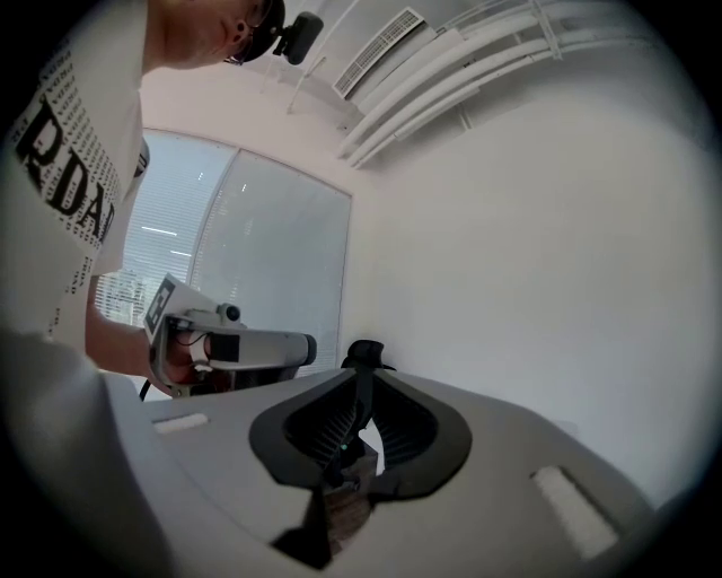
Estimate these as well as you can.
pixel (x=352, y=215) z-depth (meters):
1.65
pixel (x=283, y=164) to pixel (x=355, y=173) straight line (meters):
0.82
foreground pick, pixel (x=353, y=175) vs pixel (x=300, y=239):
pixel (x=300, y=239)
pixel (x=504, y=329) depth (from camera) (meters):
0.76
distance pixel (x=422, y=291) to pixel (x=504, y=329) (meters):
0.61
